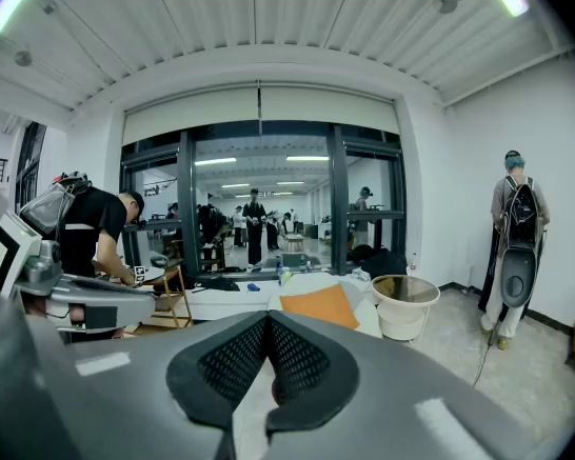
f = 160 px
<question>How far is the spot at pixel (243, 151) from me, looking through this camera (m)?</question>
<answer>3.724 m.</answer>
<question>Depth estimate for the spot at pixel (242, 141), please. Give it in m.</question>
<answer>3.311 m.</answer>
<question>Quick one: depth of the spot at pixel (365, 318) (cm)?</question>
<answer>106.3 cm.</answer>
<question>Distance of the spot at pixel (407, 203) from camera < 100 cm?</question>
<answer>No.</answer>
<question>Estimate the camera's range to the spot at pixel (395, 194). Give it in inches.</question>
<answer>73.5 in.</answer>
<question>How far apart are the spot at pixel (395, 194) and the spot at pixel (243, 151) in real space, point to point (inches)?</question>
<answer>136.2 in.</answer>
